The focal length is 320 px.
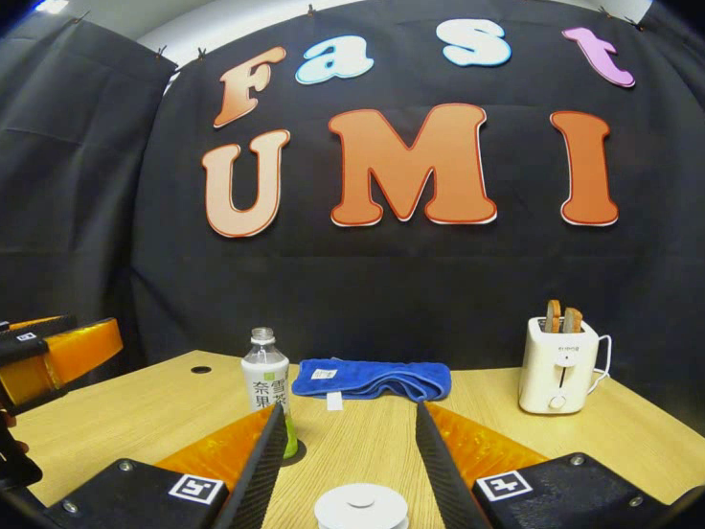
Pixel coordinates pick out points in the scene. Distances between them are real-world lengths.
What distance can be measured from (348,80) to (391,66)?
0.435ft

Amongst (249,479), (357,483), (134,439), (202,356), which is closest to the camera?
(249,479)

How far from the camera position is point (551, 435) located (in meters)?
0.345

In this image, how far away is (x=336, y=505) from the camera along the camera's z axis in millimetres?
227

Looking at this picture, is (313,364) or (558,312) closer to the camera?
(558,312)

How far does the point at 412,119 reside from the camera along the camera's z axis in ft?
2.203

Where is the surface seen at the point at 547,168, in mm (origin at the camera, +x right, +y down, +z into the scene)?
(441, -250, 558)

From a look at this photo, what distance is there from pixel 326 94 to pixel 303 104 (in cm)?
7.6

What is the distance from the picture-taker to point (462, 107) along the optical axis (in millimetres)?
625

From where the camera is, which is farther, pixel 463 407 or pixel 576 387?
pixel 463 407

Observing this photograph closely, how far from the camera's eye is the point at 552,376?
395mm

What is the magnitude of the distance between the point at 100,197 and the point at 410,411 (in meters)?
1.196

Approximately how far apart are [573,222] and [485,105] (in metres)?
0.377

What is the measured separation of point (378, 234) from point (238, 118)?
0.653 m

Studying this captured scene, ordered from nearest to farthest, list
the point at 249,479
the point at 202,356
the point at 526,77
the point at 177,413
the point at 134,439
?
the point at 249,479, the point at 134,439, the point at 177,413, the point at 526,77, the point at 202,356

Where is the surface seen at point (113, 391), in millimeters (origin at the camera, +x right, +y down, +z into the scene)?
(-577, 342, 505)

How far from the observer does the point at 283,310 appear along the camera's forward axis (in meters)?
0.782

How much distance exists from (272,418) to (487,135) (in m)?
0.733

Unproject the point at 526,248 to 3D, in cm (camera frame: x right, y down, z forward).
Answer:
(38.7, -4.3, 60.2)

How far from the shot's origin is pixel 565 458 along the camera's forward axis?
6.2cm

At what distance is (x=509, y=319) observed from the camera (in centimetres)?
62.9

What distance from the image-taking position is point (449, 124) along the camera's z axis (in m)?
0.638

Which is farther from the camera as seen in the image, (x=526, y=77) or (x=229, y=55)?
(x=229, y=55)
